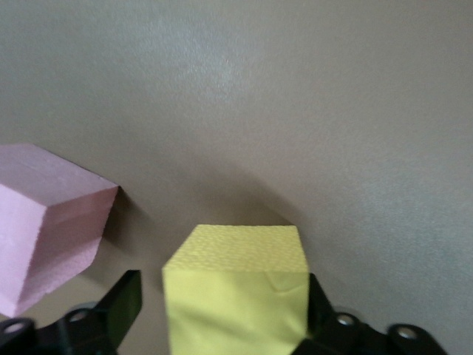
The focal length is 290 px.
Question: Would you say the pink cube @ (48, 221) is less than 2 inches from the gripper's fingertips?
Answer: No

